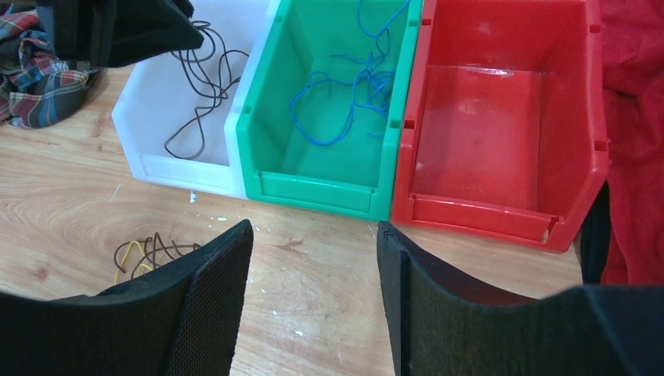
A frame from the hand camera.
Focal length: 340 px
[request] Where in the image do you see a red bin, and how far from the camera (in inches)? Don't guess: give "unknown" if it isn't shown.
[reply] [501, 211], 9 inches
